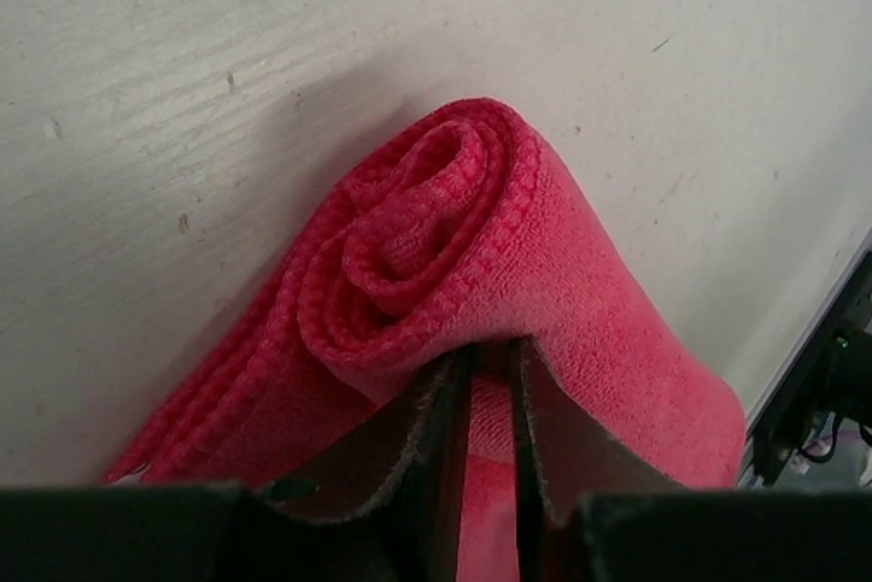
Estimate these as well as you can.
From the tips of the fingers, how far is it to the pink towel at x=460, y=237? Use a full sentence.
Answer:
Measured from the fingertips, the pink towel at x=460, y=237 is 3 cm away.
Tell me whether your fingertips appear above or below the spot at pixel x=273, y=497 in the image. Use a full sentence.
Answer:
The fingertips appear above the spot at pixel x=273, y=497 in the image.
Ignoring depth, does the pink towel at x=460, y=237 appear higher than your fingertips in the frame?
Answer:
Yes.
